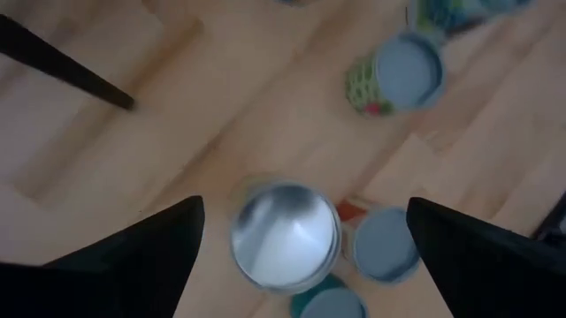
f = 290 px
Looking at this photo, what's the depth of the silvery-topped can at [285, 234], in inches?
About 7 inches from the camera.
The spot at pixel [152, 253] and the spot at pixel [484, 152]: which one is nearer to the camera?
The spot at pixel [152, 253], by the look of it.
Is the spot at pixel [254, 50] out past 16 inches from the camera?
No
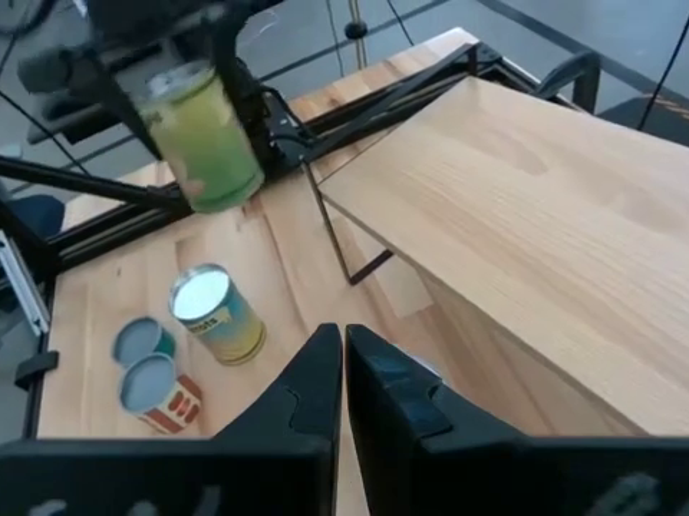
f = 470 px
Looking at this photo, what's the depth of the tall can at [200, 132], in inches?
About 13 inches from the camera.
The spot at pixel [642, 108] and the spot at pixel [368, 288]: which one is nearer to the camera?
The spot at pixel [368, 288], by the look of it.
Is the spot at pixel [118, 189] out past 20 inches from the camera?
Yes
